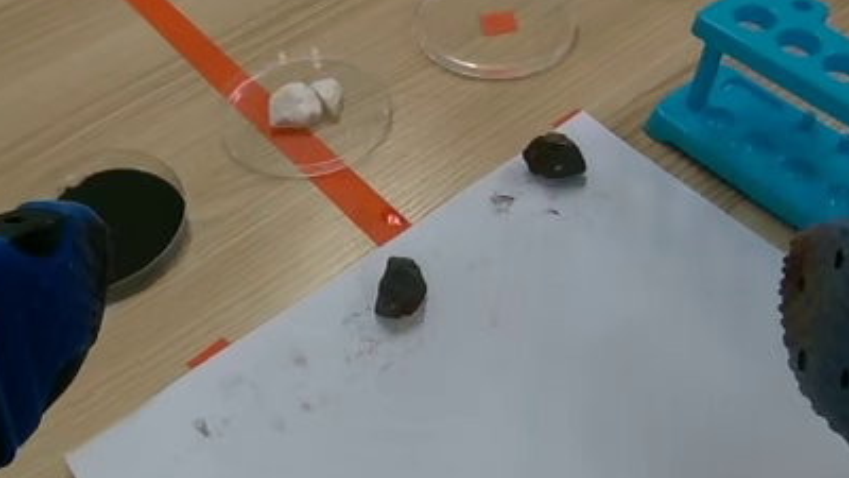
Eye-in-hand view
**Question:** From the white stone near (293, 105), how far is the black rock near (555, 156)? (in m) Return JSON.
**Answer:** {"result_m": 0.134}

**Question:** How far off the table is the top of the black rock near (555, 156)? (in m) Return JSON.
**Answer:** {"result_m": 0.017}

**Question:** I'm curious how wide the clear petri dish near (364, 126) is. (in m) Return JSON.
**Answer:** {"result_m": 0.088}

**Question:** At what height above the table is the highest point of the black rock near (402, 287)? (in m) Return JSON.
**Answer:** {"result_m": 0.018}

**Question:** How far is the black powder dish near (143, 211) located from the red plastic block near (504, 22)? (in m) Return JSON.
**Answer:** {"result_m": 0.230}

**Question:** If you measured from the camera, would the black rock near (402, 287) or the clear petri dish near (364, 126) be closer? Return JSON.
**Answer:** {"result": "black rock"}

